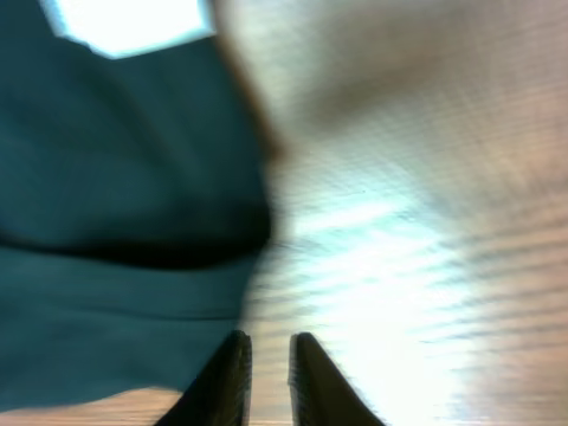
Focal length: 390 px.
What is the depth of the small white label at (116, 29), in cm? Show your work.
Real size ≈ 5.3 cm
Opposite edges: (52, 29), (213, 29)
Size in pixels = 213 − 52 = 161 px
Depth = focal length × real size ÷ size in pixels = 390 × 5.3 ÷ 161 = 12.8 cm
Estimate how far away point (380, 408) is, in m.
0.189
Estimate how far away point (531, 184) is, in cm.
12.5
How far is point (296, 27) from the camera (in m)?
0.118
